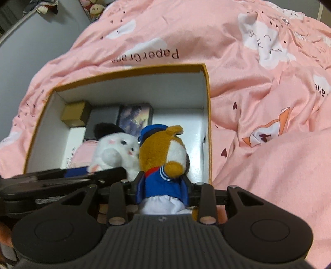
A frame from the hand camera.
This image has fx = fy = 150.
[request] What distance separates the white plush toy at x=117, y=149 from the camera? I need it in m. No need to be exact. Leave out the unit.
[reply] 0.19
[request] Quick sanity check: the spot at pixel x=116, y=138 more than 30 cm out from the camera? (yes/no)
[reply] No
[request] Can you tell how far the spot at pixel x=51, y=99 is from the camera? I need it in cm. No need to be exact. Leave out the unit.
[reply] 26
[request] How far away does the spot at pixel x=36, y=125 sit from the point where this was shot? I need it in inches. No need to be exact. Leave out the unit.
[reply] 9
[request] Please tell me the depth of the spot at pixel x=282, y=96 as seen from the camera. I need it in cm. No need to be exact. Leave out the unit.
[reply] 22
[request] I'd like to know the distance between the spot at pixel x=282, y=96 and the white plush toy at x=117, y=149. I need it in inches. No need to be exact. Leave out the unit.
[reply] 12
